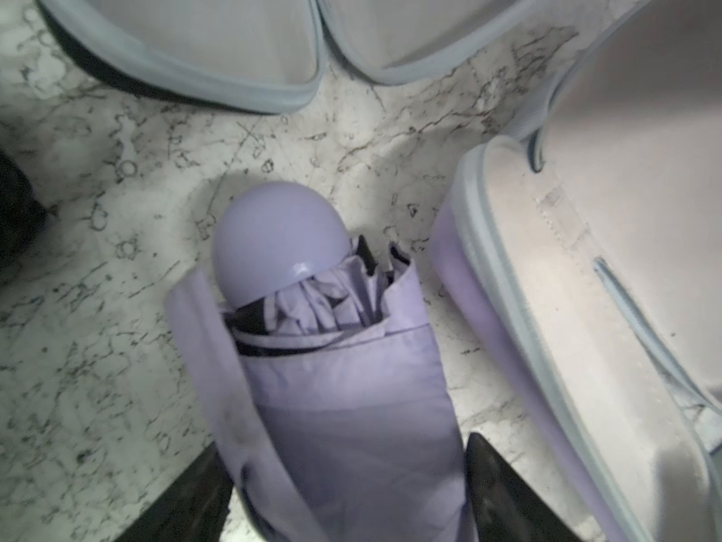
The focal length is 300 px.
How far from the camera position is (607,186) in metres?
0.151

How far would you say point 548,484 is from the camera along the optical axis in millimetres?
143

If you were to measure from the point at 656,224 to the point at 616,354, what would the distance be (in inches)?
2.54

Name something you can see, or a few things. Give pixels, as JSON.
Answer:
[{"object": "lavender umbrella", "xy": [323, 357]}]

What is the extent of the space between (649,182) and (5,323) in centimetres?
26.8

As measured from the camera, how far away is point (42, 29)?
95mm

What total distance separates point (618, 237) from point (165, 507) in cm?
19.8

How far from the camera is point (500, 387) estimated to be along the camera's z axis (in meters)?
0.136

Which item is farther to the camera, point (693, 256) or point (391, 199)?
point (693, 256)

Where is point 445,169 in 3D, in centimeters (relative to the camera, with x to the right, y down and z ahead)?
(3.5, -3.9, 12.9)

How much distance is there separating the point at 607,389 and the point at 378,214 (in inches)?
5.11

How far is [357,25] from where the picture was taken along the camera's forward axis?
0.385 ft

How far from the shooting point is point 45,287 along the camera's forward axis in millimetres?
93

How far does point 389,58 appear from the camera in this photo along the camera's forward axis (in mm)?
122

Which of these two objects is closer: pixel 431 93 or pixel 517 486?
pixel 517 486

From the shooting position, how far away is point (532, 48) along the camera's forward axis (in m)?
0.144

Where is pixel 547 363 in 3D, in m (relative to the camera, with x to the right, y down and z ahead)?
(0.045, 0.021, 0.077)

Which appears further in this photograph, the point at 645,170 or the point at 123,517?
the point at 645,170
